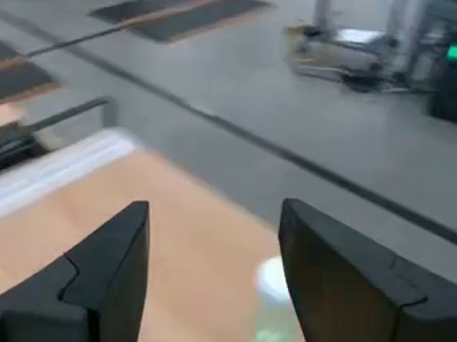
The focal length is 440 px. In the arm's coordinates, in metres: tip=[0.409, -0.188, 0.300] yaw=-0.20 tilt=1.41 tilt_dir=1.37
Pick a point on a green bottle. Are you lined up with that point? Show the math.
Green bottle: pixel (269, 312)
Spot straight below the gripper: below the picture
Gap right in the picture ≈ 0.037 m
Gap up in the picture ≈ 0.069 m
Picture right, in the arm's axes = (cos(yaw), sin(yaw)) = (cos(-0.20), sin(-0.20)) = (0.980, -0.199)
Picture up, in the arm's axes = (-sin(yaw), cos(yaw)) = (0.199, 0.980)
Move = gap right × picture right + gap up × picture up = 0.037 × (0.980, -0.199) + 0.069 × (0.199, 0.980) = (0.050, 0.060) m
Target = tip + move = (0.409, -0.188) + (0.050, 0.060) = (0.459, -0.128) m
Distance to move = √(0.050² + 0.060²) = 0.078 m
Lined up (within 0.02 m)? 0.078 ≥ 0.02, so no
